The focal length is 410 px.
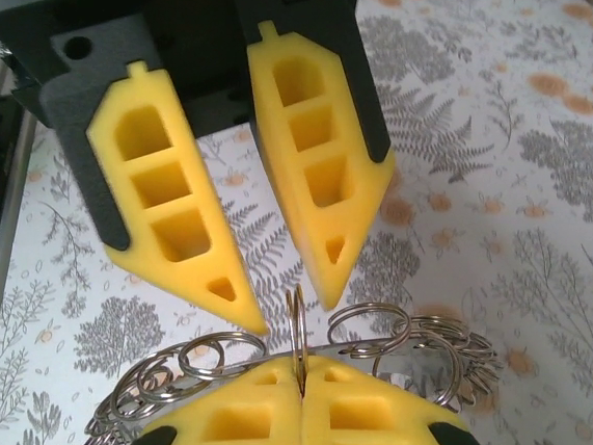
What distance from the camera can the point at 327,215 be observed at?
0.310ft

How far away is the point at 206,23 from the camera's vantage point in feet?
0.349

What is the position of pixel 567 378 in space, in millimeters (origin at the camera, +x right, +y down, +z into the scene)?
(177, 102, 262)

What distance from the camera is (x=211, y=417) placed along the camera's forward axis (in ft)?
0.223

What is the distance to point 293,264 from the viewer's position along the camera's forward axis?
31.8 cm

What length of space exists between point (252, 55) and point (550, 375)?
282 mm

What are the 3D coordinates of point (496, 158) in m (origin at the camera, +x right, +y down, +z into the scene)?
(0.188, -0.060, 0.378)

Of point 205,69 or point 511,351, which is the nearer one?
point 205,69

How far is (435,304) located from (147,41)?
0.265 metres

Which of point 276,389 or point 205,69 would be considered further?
point 205,69

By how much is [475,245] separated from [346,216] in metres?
0.264

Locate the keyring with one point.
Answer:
(449, 350)

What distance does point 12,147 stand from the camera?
0.403 meters

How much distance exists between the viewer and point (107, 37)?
9.0 cm

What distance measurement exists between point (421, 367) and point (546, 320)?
0.348 ft

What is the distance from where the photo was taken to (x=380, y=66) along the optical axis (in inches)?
18.54

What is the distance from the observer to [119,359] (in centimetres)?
27.8

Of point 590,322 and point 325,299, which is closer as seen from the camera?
point 325,299
